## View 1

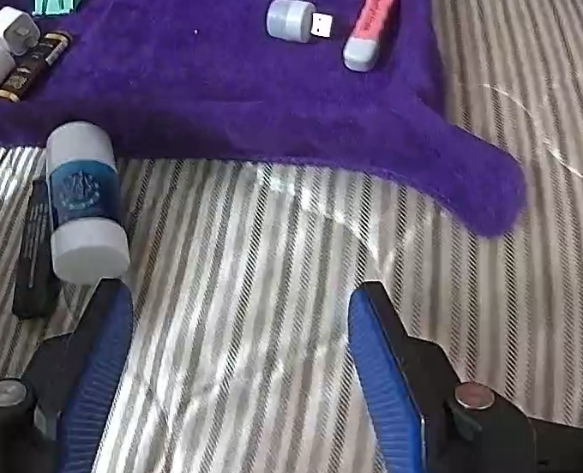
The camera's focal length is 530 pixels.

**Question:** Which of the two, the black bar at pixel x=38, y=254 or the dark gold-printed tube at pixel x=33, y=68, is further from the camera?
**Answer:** The dark gold-printed tube.

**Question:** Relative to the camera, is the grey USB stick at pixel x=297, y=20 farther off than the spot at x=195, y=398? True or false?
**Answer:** True.

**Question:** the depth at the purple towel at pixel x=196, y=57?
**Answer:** Roughly 29.1 centimetres.

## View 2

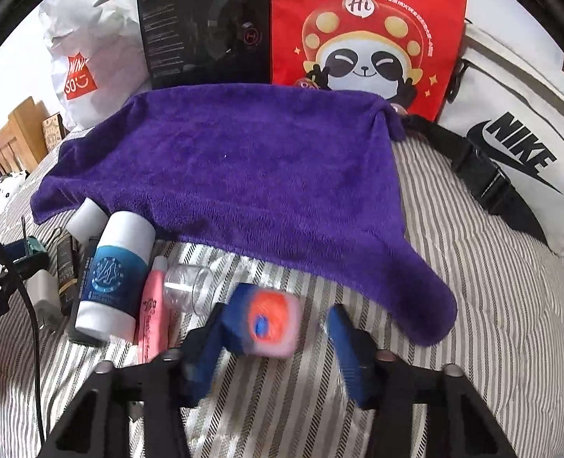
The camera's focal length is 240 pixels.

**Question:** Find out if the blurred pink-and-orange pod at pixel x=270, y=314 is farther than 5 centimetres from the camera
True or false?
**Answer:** True.

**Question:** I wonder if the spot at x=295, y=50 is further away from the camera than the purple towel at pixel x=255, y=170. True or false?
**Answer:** True.

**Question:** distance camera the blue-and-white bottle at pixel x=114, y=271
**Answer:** Roughly 10.2 centimetres.

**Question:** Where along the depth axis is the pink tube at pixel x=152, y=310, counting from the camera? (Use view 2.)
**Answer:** Roughly 11.0 centimetres.

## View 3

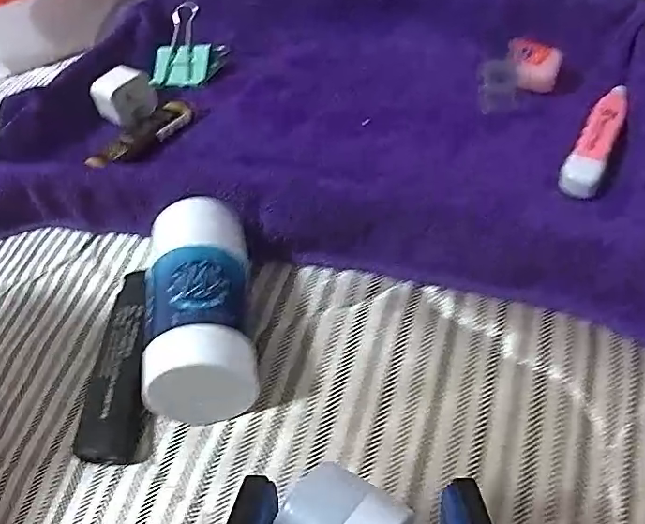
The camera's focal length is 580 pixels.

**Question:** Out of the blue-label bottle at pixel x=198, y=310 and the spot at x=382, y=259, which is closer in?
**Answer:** The blue-label bottle at pixel x=198, y=310.

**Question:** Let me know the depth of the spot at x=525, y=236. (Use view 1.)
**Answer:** Roughly 21.2 centimetres.

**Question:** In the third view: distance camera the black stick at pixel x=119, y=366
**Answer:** Roughly 19.2 centimetres.

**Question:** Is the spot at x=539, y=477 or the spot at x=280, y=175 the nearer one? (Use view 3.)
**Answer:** The spot at x=539, y=477.

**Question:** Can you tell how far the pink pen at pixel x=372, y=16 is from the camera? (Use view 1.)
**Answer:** Roughly 26.5 centimetres.

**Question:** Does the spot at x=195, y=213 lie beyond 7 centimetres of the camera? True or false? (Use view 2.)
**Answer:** True.

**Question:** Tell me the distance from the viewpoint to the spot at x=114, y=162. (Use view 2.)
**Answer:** Roughly 21.6 centimetres.

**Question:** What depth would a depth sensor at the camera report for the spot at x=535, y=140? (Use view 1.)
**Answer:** Roughly 23.3 centimetres.

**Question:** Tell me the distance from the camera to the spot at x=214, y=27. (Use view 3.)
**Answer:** Roughly 37.6 centimetres.

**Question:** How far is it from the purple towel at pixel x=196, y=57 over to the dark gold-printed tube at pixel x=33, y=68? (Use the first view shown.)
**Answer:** Roughly 11.4 centimetres.

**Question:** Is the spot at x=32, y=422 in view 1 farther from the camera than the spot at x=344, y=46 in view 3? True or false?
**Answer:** False.

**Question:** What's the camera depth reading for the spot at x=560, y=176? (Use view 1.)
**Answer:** Roughly 22.1 centimetres.

